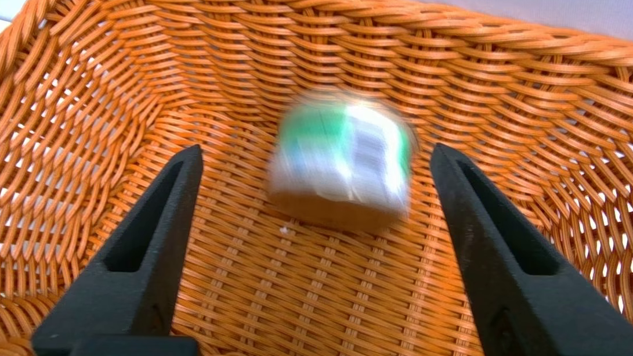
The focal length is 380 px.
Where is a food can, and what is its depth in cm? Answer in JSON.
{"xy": [340, 164], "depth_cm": 15.3}
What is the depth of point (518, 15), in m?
0.145
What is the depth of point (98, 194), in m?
0.206
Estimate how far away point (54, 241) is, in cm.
18.7
